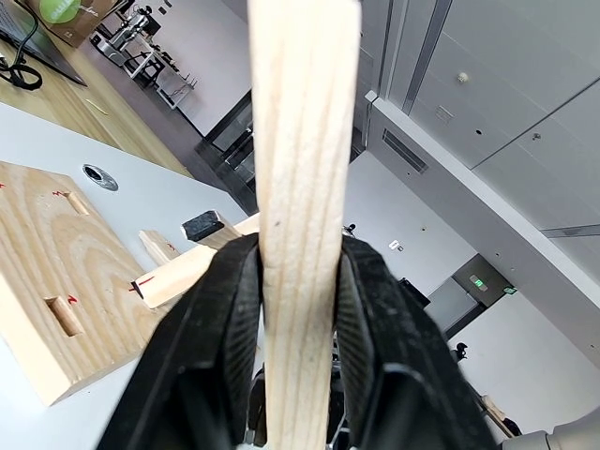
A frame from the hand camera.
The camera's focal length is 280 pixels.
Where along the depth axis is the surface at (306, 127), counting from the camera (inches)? 2.8
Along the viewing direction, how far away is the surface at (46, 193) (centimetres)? 30.3
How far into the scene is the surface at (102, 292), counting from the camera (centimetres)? 26.6
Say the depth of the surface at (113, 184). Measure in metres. 0.487
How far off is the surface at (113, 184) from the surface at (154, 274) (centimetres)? 27.8
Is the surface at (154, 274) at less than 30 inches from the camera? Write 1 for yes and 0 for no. 1
